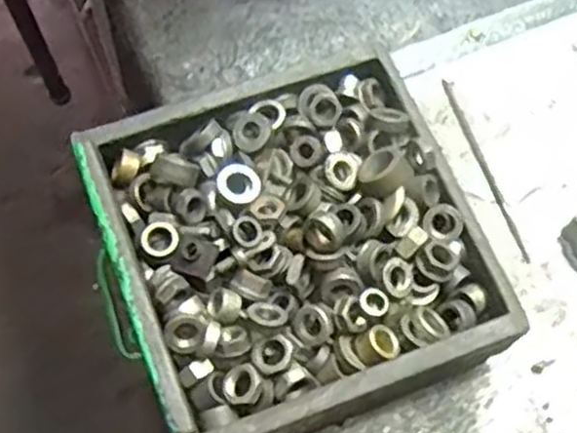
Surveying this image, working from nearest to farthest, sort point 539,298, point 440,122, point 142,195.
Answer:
point 142,195 < point 539,298 < point 440,122

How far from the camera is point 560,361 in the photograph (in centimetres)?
57.5

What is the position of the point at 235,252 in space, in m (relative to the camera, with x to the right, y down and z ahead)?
(-0.037, 0.025, 0.509)

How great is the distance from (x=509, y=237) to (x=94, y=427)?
3.299 feet

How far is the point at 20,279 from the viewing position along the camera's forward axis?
164.3 cm

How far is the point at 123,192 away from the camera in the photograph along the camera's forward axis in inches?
21.57

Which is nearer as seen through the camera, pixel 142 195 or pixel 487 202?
pixel 142 195

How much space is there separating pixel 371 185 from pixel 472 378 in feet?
0.575

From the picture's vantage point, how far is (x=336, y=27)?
725 mm

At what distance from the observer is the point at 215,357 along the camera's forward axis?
0.482 m

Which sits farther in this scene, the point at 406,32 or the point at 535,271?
the point at 406,32

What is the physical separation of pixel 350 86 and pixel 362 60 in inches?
0.82

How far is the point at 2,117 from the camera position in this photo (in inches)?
64.80

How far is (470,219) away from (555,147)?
0.170m

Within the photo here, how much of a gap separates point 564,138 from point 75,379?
1050mm

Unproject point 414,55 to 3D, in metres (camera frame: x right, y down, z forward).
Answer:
(0.116, -0.147, 0.685)

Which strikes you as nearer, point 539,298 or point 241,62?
point 539,298

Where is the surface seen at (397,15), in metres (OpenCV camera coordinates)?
(0.107, -0.197, 0.736)

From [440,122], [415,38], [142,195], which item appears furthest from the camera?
[415,38]

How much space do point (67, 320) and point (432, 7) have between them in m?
0.969

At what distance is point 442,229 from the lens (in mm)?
529

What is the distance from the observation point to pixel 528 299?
592 mm

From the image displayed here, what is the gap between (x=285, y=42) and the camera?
0.725 m
